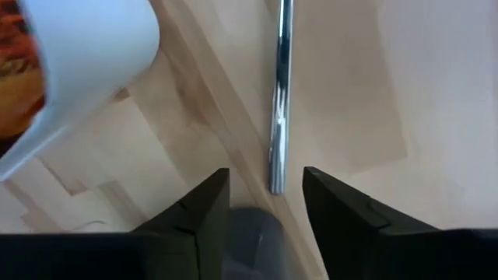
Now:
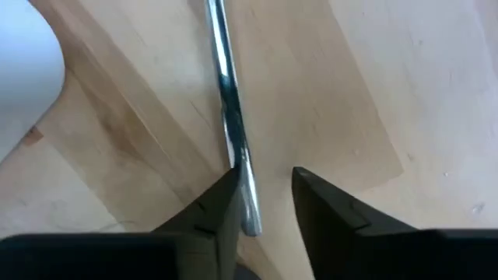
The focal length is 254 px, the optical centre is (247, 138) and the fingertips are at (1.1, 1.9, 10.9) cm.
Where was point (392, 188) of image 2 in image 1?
[395, 167]
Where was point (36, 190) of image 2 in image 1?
[116, 139]
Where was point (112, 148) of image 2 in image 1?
[182, 109]
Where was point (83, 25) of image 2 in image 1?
[180, 13]
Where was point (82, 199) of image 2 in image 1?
[152, 150]
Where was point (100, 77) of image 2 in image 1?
[184, 55]
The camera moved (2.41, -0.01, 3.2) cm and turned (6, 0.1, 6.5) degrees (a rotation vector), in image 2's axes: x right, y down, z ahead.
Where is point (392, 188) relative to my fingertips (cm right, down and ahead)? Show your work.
In image 1: (395, 167)
Lens distortion: small
Without the rotation = (395, 167) rotated by (-6, -0.1, -6.5) degrees = (400, 177)
Shift in y = 177 - 188 = -11 px
Pixels from centre = 177 - 138 = 39 px
Depth = (focal length * move down - pixels from centre * move ahead) / shift = (254 * (-0.01) - 39 * 3.2) / (-11) = (-2.54 - 124.8) / (-11) = -127.34 / (-11) = 11.6 cm
Right of the camera = (x - centre x) * depth / focal length = (392 - 247) * 11.6 / 254 = 6.6 cm
Down from the camera = (y - centre y) * depth / focal length = (188 - 138) * 11.6 / 254 = 2.3 cm
From the fingertips = (right, down, depth) - fingertips = (6.6, 2.3, 11.6) - (1.1, 1.9, 10.9) = (5.5, 0.4, 0.7) cm
Would the fingertips close on that exact spot? no
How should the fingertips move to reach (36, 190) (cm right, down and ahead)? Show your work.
In image 1: (116, 139)
Lens distortion: small
Without the rotation = (116, 139) rotated by (-6, -0.1, -6.5) degrees = (117, 181)
Shift in x = 117 - 36 = 81 px
Pixels from centre = 117 - 247 = -130 px
Depth = (focal length * move right - pixels from centre * move ahead) / shift = (254 * 2.41 - (-130) * 3.2) / 81 = (612.14 - (-416)) / 81 = 1028.14 / 81 = 12.7 cm
Right of the camera: about -10.7 cm
Down from the camera: about 2.7 cm
From the fingertips = (right, down, depth) - fingertips = (-10.7, 2.7, 12.7) - (1.1, 1.9, 10.9) = (-11.8, 0.8, 1.8) cm
Would the fingertips close on that exact spot? no
